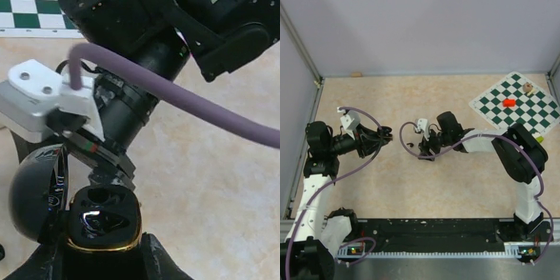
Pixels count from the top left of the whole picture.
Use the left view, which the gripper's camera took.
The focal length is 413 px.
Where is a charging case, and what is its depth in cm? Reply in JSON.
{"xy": [102, 248], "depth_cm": 10.9}
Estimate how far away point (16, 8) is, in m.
0.614
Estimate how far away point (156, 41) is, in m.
0.321
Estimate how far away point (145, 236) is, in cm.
13.5
